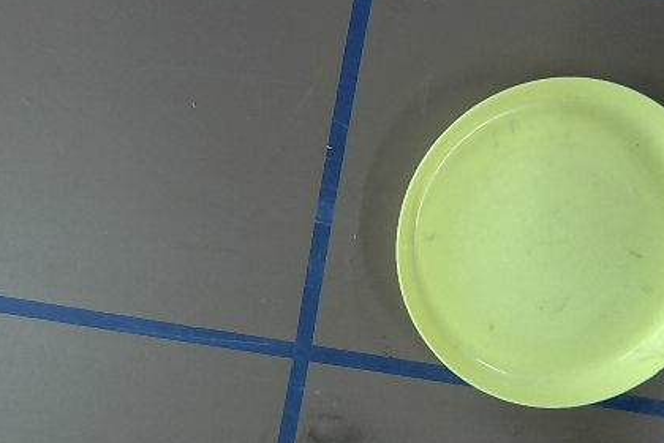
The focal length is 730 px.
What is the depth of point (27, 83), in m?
0.40
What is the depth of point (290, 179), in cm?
41.1
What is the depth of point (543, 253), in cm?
41.4
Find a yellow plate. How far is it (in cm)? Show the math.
Pixel: (560, 242)
Opposite edges: (561, 78), (561, 407)
Span in pixels = 407 - 78 = 329 px
Actual span ≈ 18.4 cm
Depth = focal length × actual span / span in pixels = 730 × 18.4 / 329 = 40.8 cm
